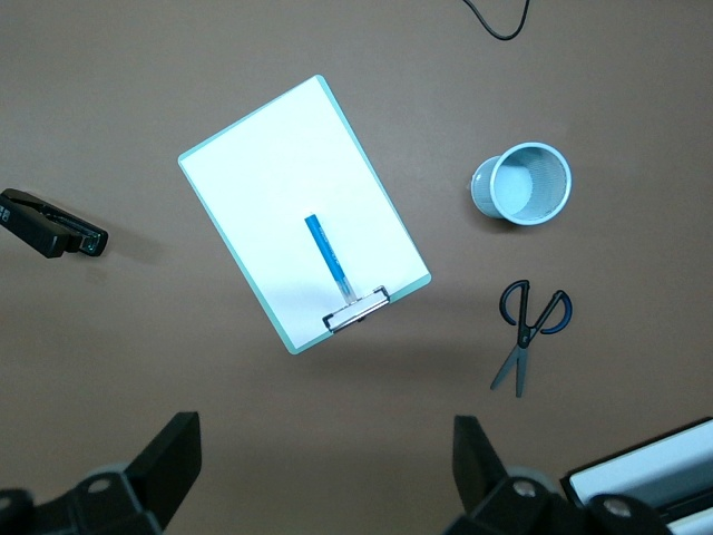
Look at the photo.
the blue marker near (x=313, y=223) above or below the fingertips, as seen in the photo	above
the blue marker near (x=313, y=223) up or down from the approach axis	up
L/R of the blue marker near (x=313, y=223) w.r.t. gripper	left
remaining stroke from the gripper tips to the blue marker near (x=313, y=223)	412 mm
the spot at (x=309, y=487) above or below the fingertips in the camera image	below
